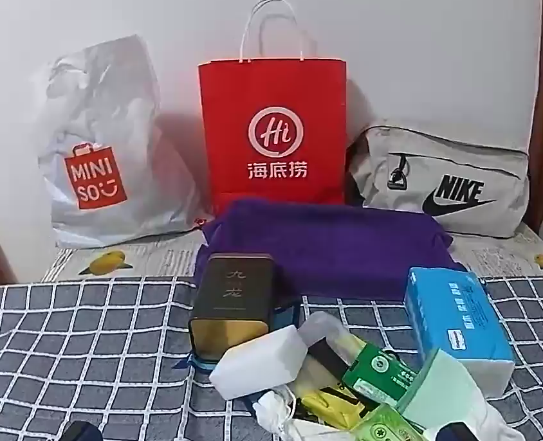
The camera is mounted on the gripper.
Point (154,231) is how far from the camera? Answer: Roughly 618 mm.
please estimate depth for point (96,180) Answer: Roughly 544 mm.
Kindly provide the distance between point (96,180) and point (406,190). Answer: Roughly 492 mm.
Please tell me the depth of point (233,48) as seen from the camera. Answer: Roughly 682 mm.
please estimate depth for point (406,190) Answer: Roughly 642 mm.
